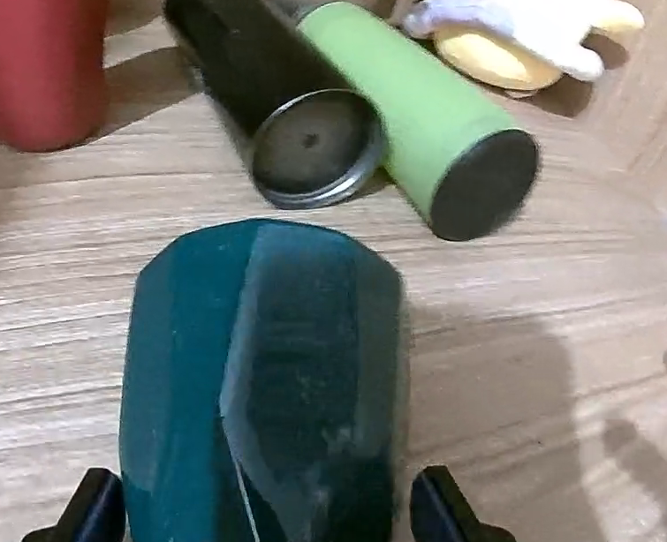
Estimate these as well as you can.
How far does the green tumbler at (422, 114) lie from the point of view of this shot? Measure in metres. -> I'd estimate 0.241 m.
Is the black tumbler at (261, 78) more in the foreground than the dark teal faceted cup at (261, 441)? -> No.
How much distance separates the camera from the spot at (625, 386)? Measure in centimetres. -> It's roughly 23.2 cm from the lens.
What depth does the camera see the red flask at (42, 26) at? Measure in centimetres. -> Roughly 18.7 cm.
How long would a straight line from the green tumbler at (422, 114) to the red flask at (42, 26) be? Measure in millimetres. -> Estimated: 170 mm.
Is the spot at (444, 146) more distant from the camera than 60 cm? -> No.
